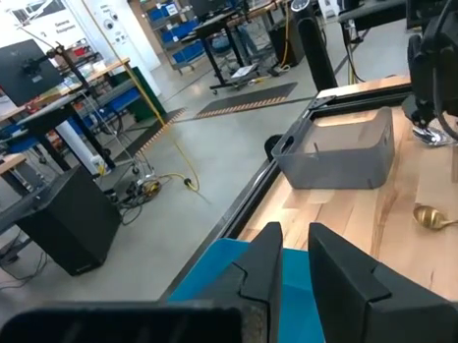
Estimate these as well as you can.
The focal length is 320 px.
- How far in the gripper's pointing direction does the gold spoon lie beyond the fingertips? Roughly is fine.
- 28 cm.
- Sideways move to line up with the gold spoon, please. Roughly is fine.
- Right by 20 cm.
